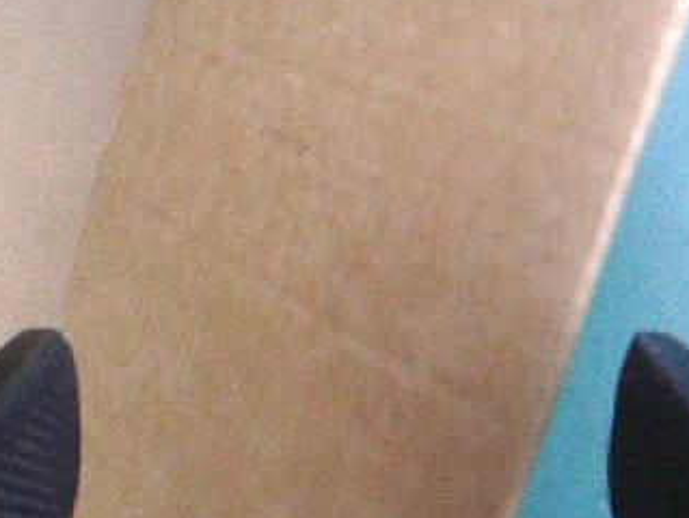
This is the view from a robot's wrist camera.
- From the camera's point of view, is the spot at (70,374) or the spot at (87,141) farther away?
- The spot at (87,141)
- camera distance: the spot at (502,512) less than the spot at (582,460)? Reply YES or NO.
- YES
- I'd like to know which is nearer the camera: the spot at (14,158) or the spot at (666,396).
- The spot at (666,396)
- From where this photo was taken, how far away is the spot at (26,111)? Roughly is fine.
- 10 in
